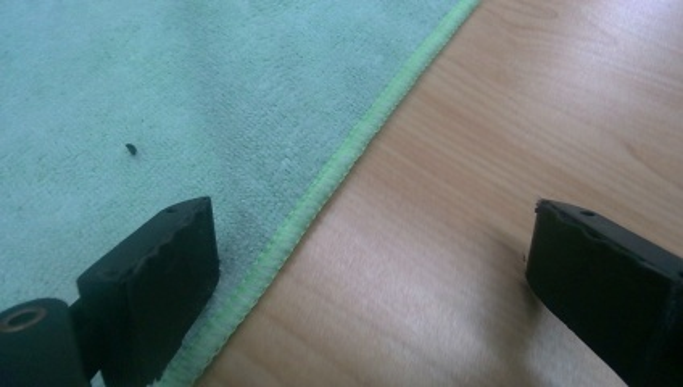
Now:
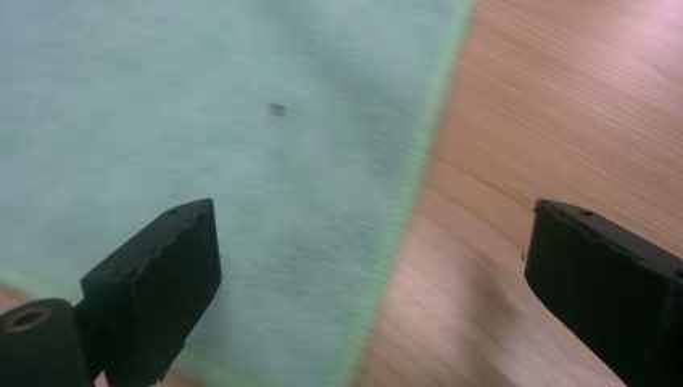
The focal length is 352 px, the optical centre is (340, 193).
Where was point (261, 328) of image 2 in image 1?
out of view
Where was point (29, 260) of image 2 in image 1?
out of view
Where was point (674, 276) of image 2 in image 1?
on the gripper
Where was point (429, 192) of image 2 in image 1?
[333, 369]
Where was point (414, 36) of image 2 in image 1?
[327, 110]
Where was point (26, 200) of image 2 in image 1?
out of view
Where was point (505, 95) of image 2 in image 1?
[443, 200]
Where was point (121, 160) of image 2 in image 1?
out of view
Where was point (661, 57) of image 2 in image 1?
[637, 135]
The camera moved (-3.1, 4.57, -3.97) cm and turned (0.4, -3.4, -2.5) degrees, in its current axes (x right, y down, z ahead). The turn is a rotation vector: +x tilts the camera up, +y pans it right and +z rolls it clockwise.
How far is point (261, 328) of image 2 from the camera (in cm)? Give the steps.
Match in image 1: out of view, so can't triangulate
Depth by eye ≈ 10.9 cm
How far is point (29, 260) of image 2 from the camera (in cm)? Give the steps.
Match in image 1: out of view, so can't triangulate
Depth by eye ≈ 12.0 cm
